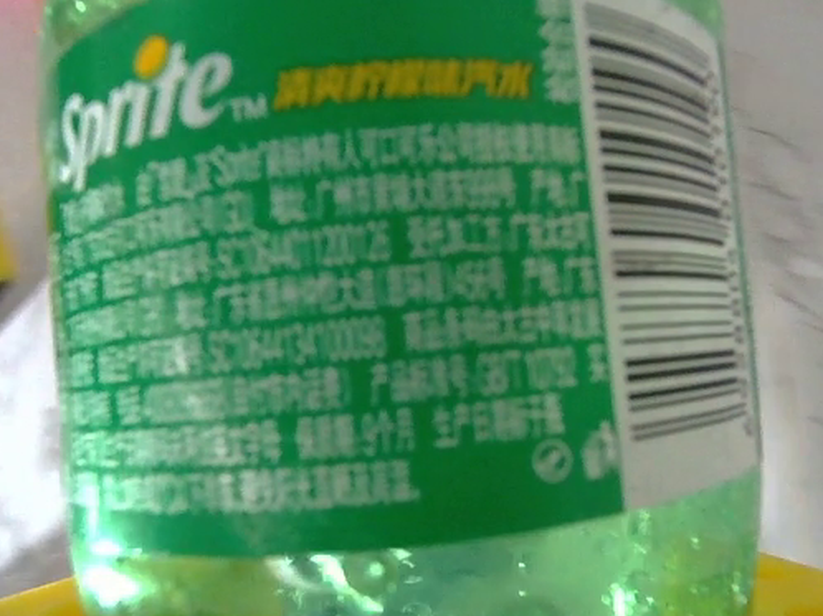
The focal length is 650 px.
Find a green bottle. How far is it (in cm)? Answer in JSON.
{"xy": [405, 334], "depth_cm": 5.5}
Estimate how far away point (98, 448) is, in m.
0.061
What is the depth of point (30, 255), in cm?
63.4
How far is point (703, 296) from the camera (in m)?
0.068
